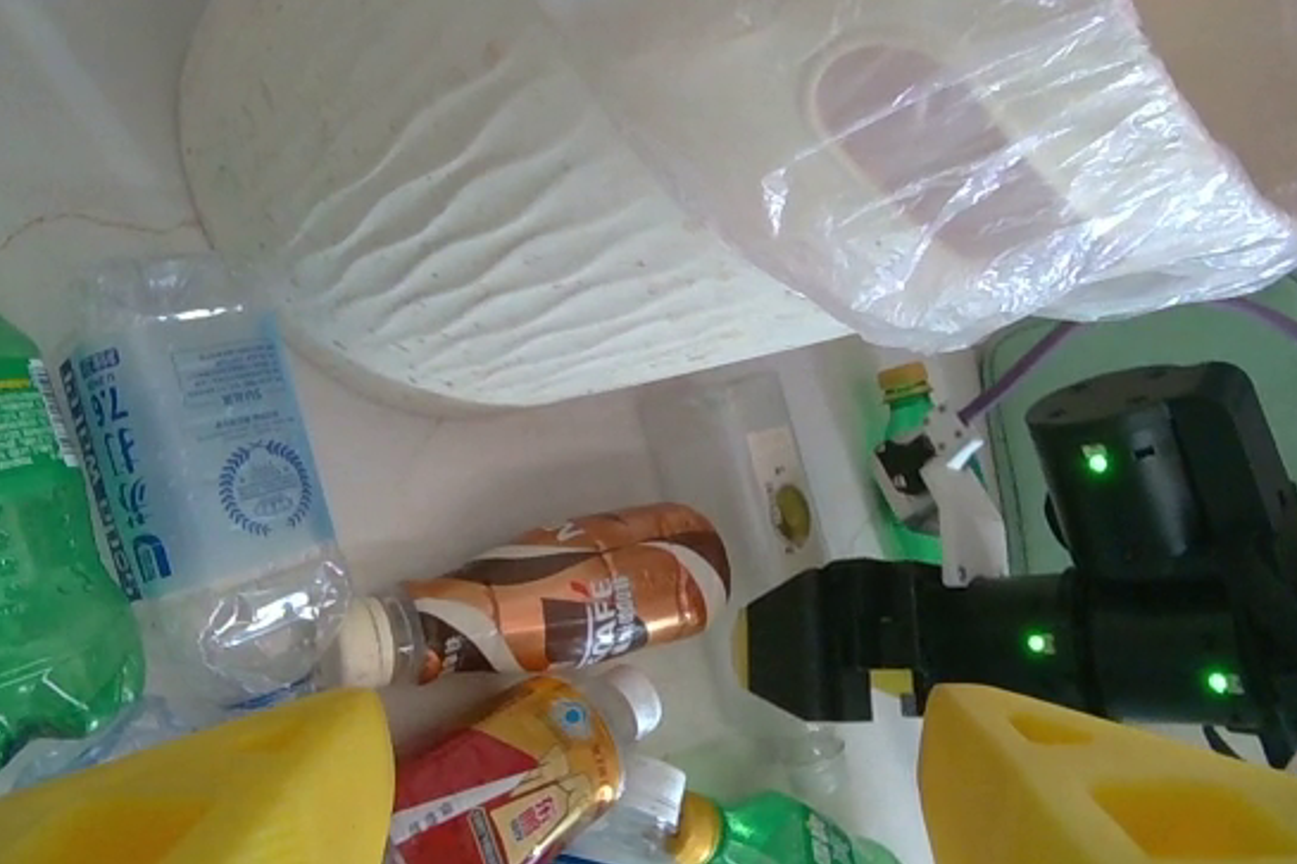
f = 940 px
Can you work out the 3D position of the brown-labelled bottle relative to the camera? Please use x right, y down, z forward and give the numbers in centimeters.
(-1.5, 7.7, 35.5)
